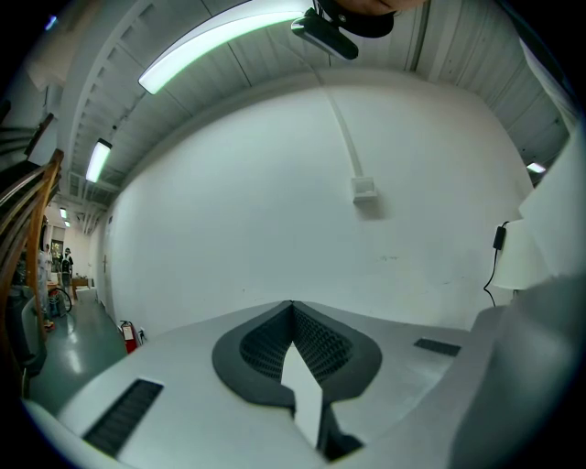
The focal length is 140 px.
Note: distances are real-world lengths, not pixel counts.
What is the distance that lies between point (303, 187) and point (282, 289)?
0.423 meters

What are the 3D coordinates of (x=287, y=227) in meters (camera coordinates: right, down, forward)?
(-0.022, -0.024, 0.546)

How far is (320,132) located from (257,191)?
0.427 m

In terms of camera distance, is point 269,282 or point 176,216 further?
point 176,216

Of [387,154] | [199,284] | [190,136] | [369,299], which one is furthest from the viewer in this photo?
[190,136]

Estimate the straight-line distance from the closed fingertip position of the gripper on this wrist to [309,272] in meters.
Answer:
0.404

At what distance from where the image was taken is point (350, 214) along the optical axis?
1.636 ft

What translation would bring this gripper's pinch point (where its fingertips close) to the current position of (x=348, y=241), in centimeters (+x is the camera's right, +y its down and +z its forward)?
(19.3, -2.5, 37.6)

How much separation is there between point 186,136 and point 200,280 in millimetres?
1260

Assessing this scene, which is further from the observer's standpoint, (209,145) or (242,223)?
(209,145)

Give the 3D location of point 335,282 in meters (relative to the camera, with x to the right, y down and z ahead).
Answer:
(0.152, 0.178, 0.473)

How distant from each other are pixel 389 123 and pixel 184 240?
4.242ft

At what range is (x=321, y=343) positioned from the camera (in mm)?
70

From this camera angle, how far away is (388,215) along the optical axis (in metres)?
0.464

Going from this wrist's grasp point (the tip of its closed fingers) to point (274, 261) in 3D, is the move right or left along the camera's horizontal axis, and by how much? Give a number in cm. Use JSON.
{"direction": "left", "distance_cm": 8.4}

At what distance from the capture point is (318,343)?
0.241 ft

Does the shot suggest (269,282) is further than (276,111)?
No

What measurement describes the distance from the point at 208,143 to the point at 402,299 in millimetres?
1383

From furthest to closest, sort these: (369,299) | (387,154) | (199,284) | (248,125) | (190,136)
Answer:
1. (190,136)
2. (248,125)
3. (199,284)
4. (387,154)
5. (369,299)

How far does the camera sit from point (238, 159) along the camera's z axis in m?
0.671

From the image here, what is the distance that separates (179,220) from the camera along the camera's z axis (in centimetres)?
71.6

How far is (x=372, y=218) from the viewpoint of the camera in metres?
0.478

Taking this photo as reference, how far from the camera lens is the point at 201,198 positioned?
0.691 metres

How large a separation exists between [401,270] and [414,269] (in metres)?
0.056

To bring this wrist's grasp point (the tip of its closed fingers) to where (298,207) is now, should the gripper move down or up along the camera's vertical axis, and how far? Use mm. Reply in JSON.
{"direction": "up", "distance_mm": 159}

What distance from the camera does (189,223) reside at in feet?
2.256

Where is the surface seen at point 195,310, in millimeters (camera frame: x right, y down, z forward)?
(-525, 415, 592)
